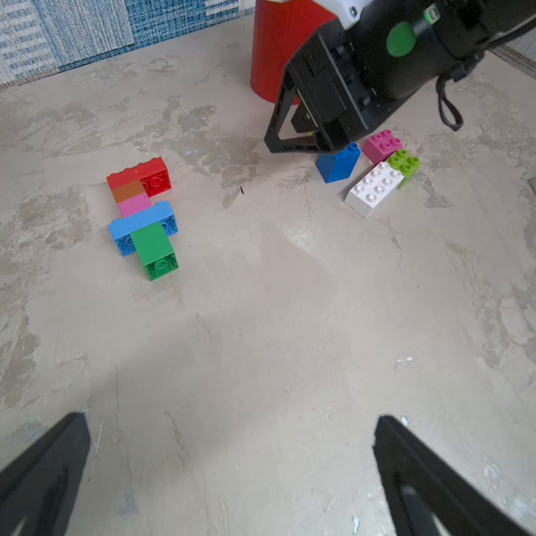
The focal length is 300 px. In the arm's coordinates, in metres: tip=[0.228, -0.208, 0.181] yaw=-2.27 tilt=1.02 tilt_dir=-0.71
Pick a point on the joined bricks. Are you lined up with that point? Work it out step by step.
Joined bricks: at (144, 215)
Spot straight below the gripper: (233, 444)
Offset right in the picture ≈ -0.088 m
Offset up in the picture ≈ 0.184 m
Picture right, in the arm's axes = (cos(yaw), sin(yaw)) = (cos(-2.27), sin(-2.27)) = (-0.644, -0.765)
Picture up, in the arm's axes = (-sin(yaw), cos(yaw)) = (0.765, -0.644)
Move = offset right × picture right + offset up × picture up = -0.088 × (-0.644, -0.765) + 0.184 × (0.765, -0.644) = (0.197, -0.051) m
New position = tip + move = (0.228, -0.208) + (0.197, -0.051) = (0.425, -0.259) m
Distance to move = √(0.197² + (-0.051)²) = 0.203 m
Lined up (within 0.02 m)? 0.203 ≥ 0.02, so no
